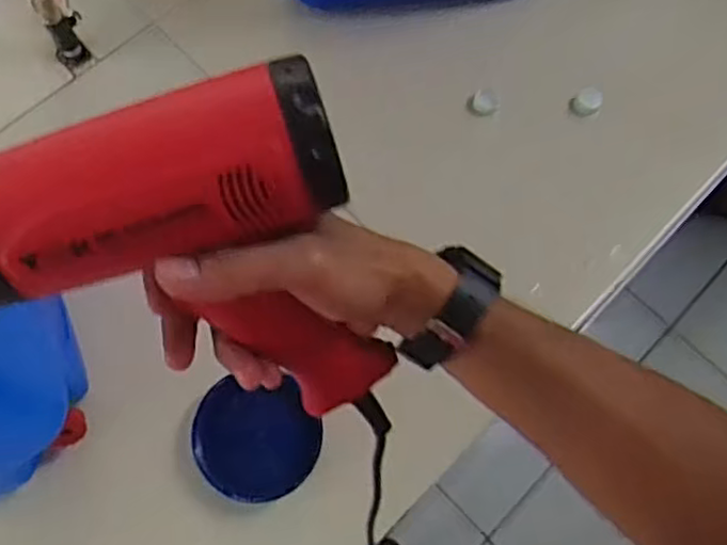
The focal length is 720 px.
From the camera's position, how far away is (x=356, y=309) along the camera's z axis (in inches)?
13.77

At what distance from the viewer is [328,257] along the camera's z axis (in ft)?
1.059

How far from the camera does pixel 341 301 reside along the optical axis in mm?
338

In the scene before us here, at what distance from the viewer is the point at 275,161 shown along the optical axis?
286 mm

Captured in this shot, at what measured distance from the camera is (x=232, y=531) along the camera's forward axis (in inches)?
26.48

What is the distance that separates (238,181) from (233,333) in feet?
0.338

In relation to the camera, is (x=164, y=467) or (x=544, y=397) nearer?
(x=544, y=397)

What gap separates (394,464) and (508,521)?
31.91 inches

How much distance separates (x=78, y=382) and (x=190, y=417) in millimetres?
117

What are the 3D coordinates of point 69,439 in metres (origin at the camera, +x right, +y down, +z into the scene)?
(-0.270, 0.153, 0.664)

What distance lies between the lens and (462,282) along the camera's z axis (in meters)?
0.367

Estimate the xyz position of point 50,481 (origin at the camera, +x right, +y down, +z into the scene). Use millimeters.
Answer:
(-294, 196, 680)

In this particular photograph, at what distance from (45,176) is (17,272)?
0.041 meters

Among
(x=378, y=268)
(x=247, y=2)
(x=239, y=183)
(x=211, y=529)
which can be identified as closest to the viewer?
(x=239, y=183)

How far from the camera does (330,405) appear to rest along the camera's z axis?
0.400 m

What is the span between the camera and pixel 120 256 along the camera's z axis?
0.294 meters

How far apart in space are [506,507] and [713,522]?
1130 mm

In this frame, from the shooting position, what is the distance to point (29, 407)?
1.848 feet

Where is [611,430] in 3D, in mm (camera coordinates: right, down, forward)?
(121, 77, 362)

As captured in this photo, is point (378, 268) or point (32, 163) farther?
point (378, 268)

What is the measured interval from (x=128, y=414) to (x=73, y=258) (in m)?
0.433

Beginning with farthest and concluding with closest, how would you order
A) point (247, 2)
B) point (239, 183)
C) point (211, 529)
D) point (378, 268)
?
point (247, 2)
point (211, 529)
point (378, 268)
point (239, 183)

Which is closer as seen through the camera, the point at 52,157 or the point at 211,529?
the point at 52,157
